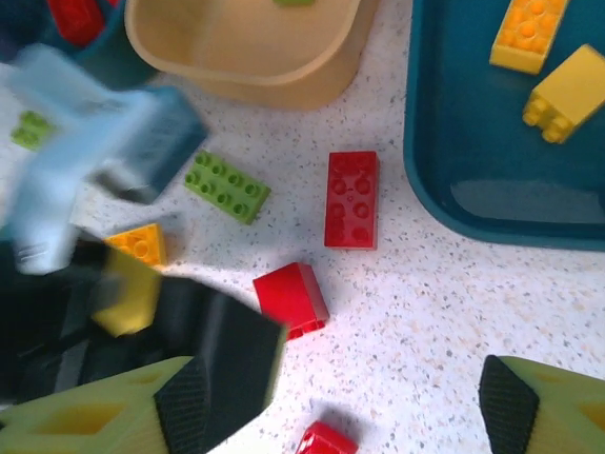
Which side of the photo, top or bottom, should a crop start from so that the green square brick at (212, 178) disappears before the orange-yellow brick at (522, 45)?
bottom
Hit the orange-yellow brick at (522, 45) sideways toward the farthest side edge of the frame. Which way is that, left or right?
left
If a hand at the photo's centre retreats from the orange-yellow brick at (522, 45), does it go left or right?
left
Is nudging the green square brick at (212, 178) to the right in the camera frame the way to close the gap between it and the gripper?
yes
